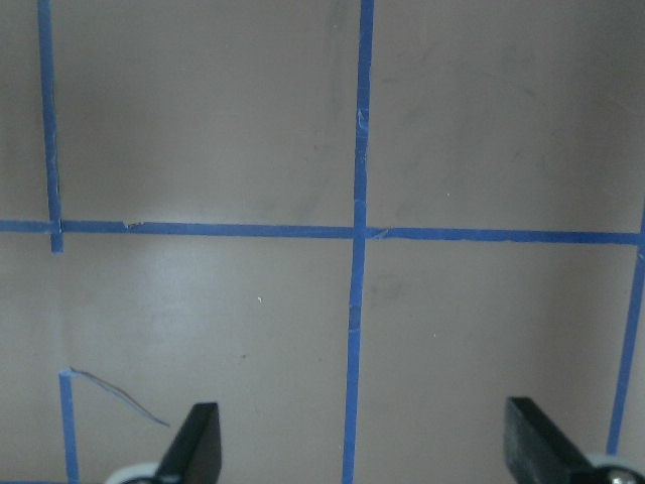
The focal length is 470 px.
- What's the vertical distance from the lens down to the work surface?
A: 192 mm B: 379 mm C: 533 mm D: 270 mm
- B
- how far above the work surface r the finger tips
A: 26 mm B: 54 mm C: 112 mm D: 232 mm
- D
